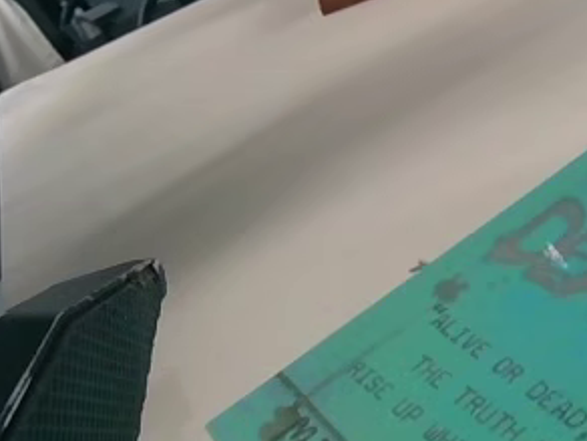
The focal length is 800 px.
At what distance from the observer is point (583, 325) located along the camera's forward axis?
22.0 centimetres

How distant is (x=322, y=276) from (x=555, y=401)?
0.14 metres

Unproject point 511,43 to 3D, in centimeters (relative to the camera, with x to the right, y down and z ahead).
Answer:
(12.6, -10.2, 44.8)

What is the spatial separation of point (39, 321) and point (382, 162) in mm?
319

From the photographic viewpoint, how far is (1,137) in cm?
69.4

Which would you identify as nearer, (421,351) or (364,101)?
(421,351)

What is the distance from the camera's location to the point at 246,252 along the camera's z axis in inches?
14.47

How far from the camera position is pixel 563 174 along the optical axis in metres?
0.28

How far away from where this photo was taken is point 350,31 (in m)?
0.57

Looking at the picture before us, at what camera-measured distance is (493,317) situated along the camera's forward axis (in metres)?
0.24

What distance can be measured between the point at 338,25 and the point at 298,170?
21.4 cm

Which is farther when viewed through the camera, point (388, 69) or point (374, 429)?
point (388, 69)

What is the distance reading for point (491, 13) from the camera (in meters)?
0.50

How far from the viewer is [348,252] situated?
1.095ft

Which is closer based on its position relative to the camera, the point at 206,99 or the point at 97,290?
the point at 97,290

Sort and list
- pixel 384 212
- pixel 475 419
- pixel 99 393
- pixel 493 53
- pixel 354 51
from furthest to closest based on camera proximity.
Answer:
pixel 354 51 > pixel 493 53 > pixel 384 212 > pixel 475 419 > pixel 99 393

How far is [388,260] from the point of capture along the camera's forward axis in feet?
1.05

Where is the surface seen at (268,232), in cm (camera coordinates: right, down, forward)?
(-1.1, 0.6, 37.6)

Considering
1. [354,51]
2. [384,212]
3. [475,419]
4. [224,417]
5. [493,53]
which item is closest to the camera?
[475,419]

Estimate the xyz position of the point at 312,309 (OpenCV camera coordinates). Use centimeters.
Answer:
(0.8, 3.5, 31.3)

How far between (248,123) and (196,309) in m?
0.18

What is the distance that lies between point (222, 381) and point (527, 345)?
0.12m

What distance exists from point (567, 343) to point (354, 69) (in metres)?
0.32
